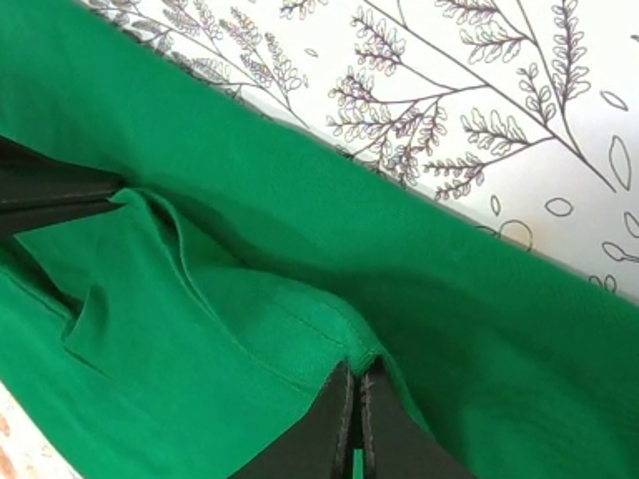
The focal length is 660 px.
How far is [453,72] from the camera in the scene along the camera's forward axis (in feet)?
0.53

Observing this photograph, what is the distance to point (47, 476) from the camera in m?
0.40

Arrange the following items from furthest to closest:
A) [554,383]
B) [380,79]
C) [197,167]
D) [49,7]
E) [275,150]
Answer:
1. [49,7]
2. [197,167]
3. [275,150]
4. [380,79]
5. [554,383]

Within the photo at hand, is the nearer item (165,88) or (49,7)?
(165,88)

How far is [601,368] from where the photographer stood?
145 millimetres

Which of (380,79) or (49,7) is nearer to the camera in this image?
(380,79)

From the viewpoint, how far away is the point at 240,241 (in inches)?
8.54

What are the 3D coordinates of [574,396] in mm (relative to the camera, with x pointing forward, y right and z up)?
(150, 61, -38)

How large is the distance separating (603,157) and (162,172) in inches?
5.87

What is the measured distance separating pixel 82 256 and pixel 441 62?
0.18 m

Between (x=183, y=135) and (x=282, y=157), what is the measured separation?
0.141 feet

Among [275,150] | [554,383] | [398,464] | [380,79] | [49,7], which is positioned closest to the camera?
[398,464]

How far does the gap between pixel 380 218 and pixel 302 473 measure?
104 mm

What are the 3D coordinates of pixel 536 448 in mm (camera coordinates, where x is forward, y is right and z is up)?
(160, 55, -53)

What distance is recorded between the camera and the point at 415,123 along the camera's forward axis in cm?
17.0

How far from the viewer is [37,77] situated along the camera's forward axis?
10.92 inches

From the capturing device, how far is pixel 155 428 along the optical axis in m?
0.28

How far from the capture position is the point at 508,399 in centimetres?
16.3

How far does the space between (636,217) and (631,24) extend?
1.56 inches

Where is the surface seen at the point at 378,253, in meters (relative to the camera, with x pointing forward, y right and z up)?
(0.181, 0.016, -0.004)

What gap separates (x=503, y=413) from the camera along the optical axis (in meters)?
0.16

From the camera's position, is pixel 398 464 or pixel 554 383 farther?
pixel 554 383

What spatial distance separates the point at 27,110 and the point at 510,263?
225 mm
